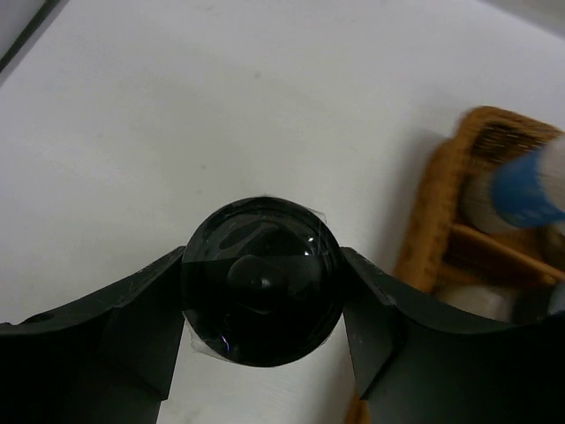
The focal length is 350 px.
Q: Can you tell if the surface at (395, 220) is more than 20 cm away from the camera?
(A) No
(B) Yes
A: (B) Yes
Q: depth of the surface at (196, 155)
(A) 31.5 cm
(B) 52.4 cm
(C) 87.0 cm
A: (A) 31.5 cm
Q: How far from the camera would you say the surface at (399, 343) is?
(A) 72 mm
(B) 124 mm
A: (A) 72 mm
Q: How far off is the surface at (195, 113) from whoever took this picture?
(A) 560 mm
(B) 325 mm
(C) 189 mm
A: (B) 325 mm
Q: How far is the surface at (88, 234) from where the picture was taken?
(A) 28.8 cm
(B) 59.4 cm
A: (A) 28.8 cm
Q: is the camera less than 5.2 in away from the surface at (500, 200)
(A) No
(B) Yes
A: (A) No
